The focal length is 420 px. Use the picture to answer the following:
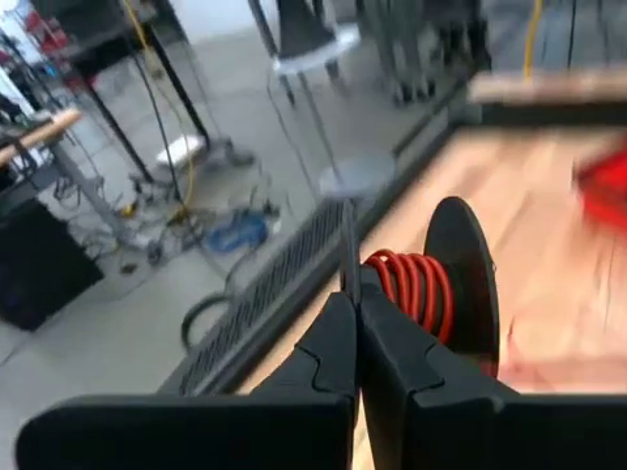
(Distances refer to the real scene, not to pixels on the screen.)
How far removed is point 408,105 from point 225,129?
1.548 metres

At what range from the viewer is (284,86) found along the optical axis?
12.433 ft

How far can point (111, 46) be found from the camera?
229.2 cm

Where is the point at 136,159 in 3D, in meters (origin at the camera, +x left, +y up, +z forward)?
(1.158, 0.491, 2.770)

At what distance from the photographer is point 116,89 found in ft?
10.986

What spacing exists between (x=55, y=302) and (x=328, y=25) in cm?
187.9

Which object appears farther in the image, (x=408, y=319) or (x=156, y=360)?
(x=156, y=360)

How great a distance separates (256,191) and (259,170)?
27.1 centimetres

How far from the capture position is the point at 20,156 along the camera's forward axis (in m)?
1.835

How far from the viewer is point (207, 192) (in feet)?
8.635

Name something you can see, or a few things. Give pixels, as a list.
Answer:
- small black spool [466,294]

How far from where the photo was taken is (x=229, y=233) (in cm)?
214.6

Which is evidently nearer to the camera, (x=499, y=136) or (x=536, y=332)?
(x=536, y=332)

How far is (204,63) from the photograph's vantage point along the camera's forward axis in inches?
209.40

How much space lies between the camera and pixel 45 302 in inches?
83.19

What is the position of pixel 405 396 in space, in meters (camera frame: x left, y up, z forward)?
(-0.014, -0.024, 0.062)

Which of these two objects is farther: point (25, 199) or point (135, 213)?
point (135, 213)

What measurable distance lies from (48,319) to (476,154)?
89.69 inches
